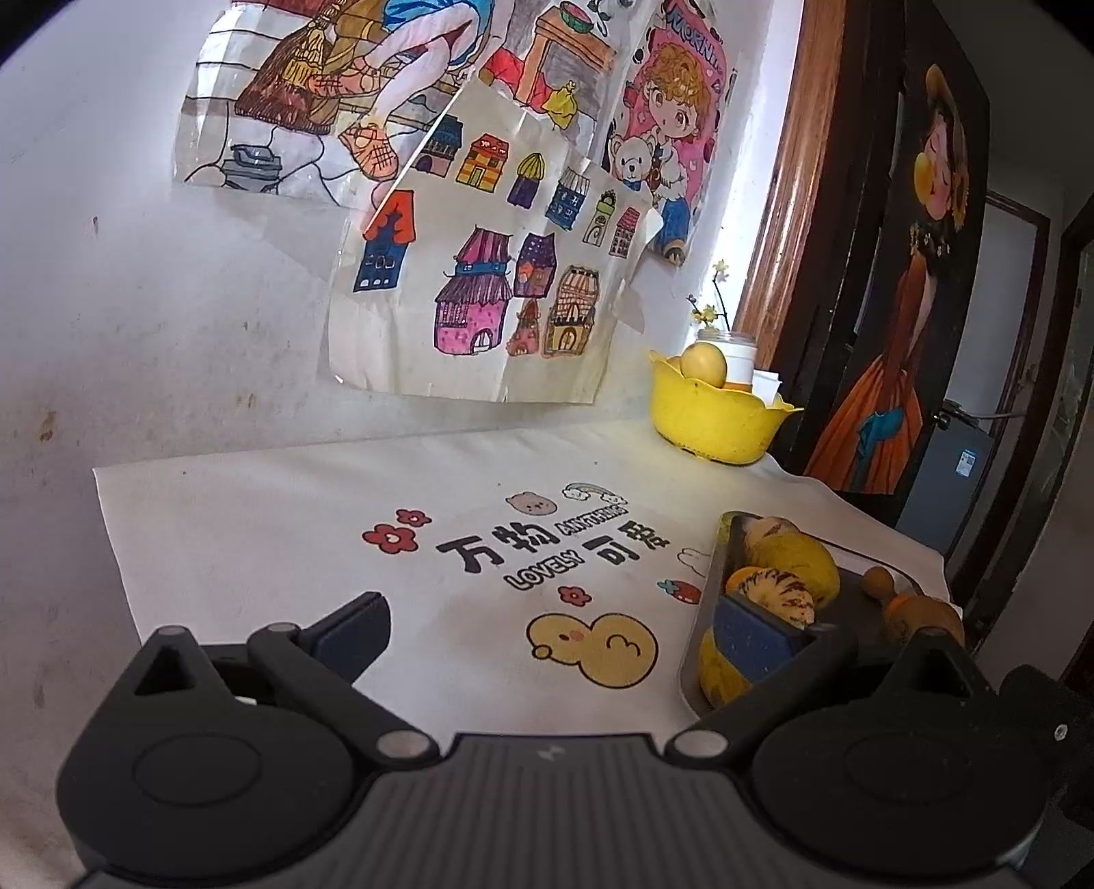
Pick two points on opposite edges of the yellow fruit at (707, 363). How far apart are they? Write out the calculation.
True size ~ 5.6 cm
Edges: (681, 354), (727, 370)
Size in pixels = sqrt((727 - 681)**2 + (370 - 354)**2) = 49 px
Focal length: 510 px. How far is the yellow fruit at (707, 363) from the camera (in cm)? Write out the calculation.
Depth = focal length * true size / size in pixels = 510 * 5.6 / 49 = 58.3 cm
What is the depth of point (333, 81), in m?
0.231
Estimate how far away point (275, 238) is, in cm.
26.4
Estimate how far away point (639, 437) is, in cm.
62.9
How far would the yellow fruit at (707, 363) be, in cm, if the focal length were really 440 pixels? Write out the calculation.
Depth = focal length * true size / size in pixels = 440 * 5.6 / 49 = 50.3 cm
